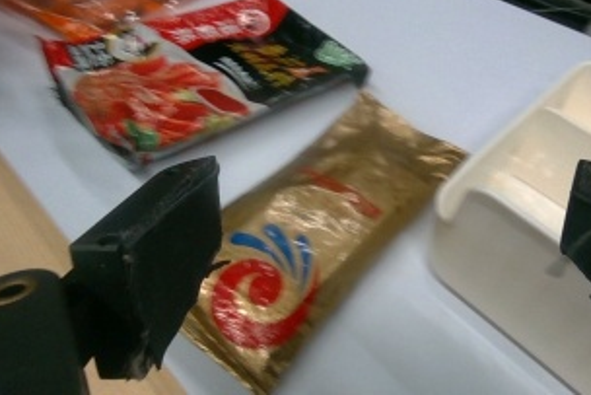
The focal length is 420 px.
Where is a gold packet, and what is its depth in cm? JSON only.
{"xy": [312, 224], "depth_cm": 22.8}
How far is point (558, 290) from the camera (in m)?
0.168
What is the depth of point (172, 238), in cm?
7.3
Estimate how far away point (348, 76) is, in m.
0.339
